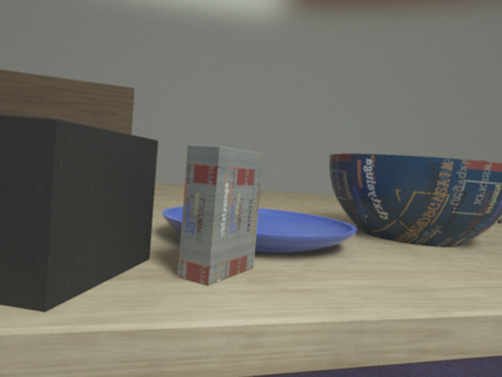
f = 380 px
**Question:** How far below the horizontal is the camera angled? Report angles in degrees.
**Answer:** Around 3°.

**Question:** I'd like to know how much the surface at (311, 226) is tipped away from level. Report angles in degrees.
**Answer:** Around 29°.

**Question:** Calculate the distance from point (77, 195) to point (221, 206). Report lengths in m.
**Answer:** Around 0.084m.

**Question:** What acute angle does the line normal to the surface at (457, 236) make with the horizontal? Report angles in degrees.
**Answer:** Around 45°.

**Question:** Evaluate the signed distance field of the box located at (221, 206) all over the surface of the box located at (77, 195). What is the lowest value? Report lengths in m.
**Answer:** Around 0.035m.

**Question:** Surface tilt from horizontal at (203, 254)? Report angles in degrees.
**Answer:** Around 90°.

